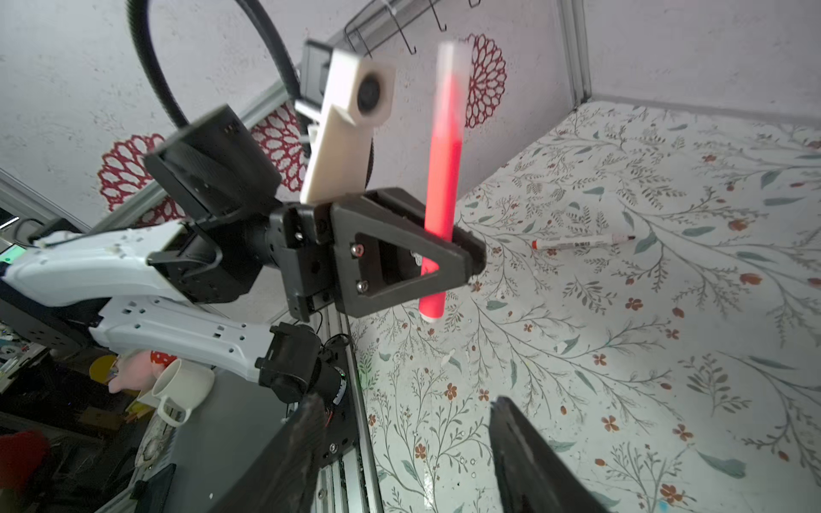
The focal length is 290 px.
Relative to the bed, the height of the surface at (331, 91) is 356 millimetres.
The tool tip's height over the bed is 287 millimetres.
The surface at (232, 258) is 301 millimetres above the bed.
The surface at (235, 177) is 347 millimetres above the bed.
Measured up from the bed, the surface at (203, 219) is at 337 millimetres.
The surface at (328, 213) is 314 millimetres above the bed.
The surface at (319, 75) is 365 millimetres above the bed.
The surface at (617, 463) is 0 millimetres above the bed.
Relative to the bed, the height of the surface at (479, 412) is 0 millimetres.
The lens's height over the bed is 374 millimetres.
